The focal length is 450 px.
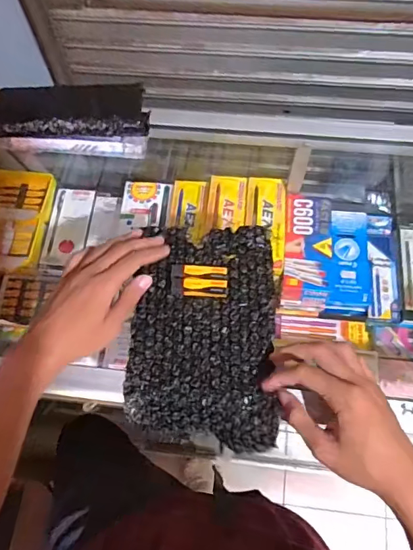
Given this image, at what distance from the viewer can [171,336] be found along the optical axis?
0.47m

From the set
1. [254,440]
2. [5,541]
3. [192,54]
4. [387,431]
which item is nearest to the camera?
[387,431]

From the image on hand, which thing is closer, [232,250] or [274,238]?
[232,250]

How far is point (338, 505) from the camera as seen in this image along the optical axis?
1.28m

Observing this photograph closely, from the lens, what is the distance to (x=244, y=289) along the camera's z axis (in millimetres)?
490

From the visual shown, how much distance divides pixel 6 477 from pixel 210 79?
2.816 feet

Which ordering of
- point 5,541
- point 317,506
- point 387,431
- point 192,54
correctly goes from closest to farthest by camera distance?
point 387,431 < point 5,541 < point 192,54 < point 317,506

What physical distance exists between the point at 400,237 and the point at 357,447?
1.450 ft

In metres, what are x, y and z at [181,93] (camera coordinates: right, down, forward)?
(-0.054, -0.400, 1.000)

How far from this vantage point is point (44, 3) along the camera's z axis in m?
0.83

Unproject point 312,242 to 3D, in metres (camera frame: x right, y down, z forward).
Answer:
(0.154, -0.047, 0.660)

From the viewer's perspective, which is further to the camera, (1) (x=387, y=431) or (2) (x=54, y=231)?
(2) (x=54, y=231)

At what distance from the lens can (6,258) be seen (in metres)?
0.73

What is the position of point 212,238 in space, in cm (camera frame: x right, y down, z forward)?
(0.7, -4.2, 51.8)

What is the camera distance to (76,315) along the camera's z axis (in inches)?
16.53

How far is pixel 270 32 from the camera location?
878 mm

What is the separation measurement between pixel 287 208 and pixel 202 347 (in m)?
0.30

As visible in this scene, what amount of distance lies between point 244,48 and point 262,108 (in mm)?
152

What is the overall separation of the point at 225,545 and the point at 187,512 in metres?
0.06

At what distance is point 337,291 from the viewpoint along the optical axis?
2.265 ft

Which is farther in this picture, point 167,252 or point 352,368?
point 167,252

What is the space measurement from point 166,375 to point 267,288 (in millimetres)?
142

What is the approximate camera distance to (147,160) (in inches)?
30.04
